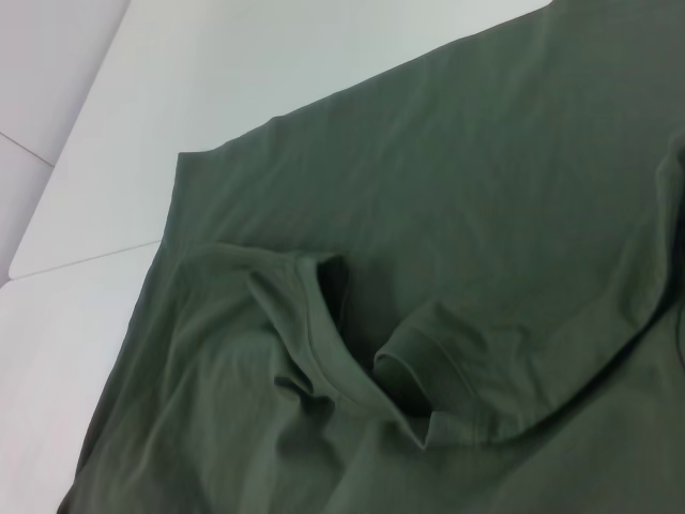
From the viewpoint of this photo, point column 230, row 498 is 41 cm away.
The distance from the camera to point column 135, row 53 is 99 cm.
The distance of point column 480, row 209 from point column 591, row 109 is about 9 cm.
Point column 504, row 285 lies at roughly 36 cm from the camera.
